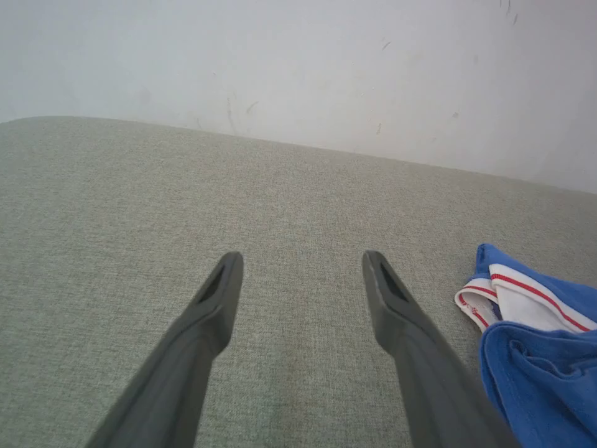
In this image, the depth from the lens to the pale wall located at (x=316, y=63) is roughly 484 mm.
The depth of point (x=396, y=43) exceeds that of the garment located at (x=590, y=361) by 292 mm.
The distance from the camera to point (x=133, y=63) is 501 mm.
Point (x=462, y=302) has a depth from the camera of 213 mm.
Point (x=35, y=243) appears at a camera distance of 226 mm.
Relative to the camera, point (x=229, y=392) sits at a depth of 166 mm.
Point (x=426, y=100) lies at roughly 511 mm from the camera.
